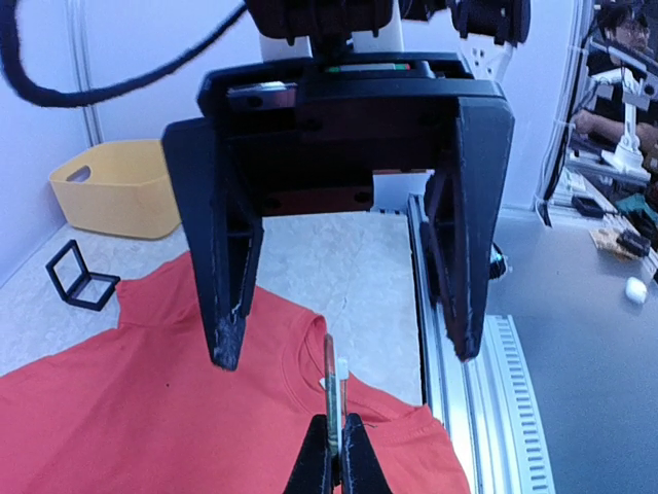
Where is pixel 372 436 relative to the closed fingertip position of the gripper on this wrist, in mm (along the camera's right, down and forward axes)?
(40, 132, 224)

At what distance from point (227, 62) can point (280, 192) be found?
60.4 cm

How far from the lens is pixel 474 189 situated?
3.74 inches

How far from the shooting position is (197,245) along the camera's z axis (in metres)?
0.10

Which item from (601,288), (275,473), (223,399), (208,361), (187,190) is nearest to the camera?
(187,190)

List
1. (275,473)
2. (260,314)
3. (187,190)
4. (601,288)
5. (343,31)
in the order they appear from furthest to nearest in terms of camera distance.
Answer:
1. (601,288)
2. (260,314)
3. (275,473)
4. (187,190)
5. (343,31)

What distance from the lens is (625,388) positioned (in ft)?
1.11

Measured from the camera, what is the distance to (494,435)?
0.32 metres

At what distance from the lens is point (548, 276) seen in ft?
1.72

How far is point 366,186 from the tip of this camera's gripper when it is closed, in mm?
86

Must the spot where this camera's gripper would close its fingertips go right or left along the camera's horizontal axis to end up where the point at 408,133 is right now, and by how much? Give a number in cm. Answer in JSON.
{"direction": "right", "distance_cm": 2.4}

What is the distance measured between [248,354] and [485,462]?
0.930ft

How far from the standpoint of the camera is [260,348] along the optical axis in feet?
1.33

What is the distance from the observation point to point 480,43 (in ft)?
1.20

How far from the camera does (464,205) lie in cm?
9.5

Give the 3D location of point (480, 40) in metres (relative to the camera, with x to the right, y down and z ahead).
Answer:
(0.181, -0.248, 0.362)

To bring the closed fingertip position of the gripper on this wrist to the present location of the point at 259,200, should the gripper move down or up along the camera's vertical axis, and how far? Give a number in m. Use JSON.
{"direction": "up", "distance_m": 0.069}

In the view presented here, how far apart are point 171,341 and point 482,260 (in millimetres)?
408

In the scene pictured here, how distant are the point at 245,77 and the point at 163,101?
27.13 inches

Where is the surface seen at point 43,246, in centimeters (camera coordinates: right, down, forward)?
(-56.5, -0.2, 56.3)

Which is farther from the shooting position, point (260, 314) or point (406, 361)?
point (260, 314)

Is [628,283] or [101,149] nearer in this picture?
[628,283]

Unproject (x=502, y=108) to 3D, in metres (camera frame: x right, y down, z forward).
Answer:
(0.052, -0.042, 0.095)

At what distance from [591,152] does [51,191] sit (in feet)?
5.26

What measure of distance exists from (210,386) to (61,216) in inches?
22.88

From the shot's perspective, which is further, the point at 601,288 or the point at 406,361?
the point at 601,288

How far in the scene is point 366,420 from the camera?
0.33 meters
